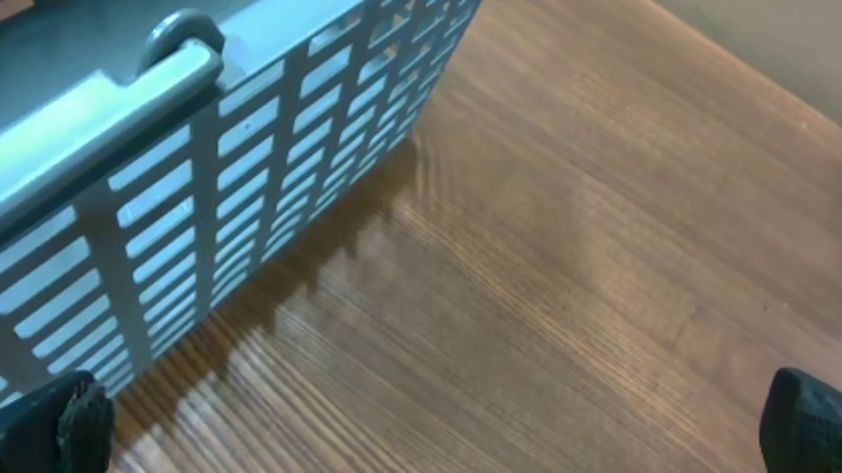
how far is the grey basket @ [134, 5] off the gripper centerline, left or right (inches)?
Left by 8.3 inches.
What advance is still needed to bring the fingertips level with the grey basket (inches)?
15.2 inches.
